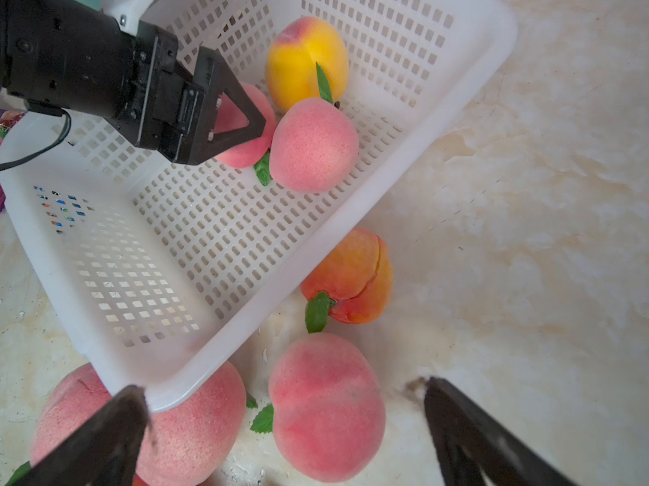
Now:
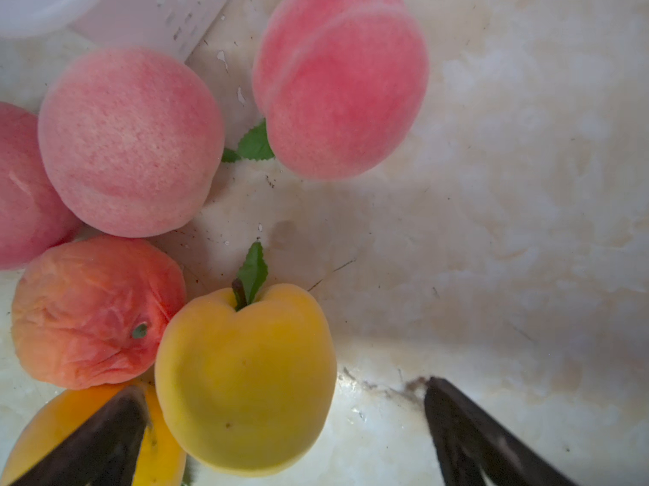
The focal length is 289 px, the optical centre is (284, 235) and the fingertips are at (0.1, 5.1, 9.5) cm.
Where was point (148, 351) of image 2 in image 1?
out of view
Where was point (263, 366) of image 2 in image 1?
out of view
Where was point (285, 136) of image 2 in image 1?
[281, 449]
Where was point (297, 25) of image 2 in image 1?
[294, 392]
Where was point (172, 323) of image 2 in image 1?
out of view
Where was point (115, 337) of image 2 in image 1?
out of view
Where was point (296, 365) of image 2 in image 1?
out of view
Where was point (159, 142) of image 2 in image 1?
[198, 454]
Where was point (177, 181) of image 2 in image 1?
[204, 472]
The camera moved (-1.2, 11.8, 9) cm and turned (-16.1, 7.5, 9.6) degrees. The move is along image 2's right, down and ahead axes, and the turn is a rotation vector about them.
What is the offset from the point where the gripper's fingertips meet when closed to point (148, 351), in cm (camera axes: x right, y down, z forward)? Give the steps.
Match in image 1: out of view, so can't triangulate
Depth by eye ≈ 14.1 cm
Right of the camera ≈ -6.7 cm
Down from the camera ≈ 5.3 cm
Offset = (right, down, depth) - fingertips = (-6.7, 5.3, 14.1) - (0.1, 5.1, 9.5) = (-6.8, 0.2, 4.6) cm
Would the fingertips close on that exact spot? no
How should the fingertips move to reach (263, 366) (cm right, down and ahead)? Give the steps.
Match in image 1: out of view, so can't triangulate
Depth by eye ≈ 11.0 cm
Right of the camera ≈ -0.8 cm
Down from the camera ≈ 4.7 cm
Offset = (right, down, depth) - fingertips = (-0.8, 4.7, 11.0) - (0.1, 5.1, 9.5) = (-0.9, -0.4, 1.5) cm
Would the fingertips close on that exact spot? maybe
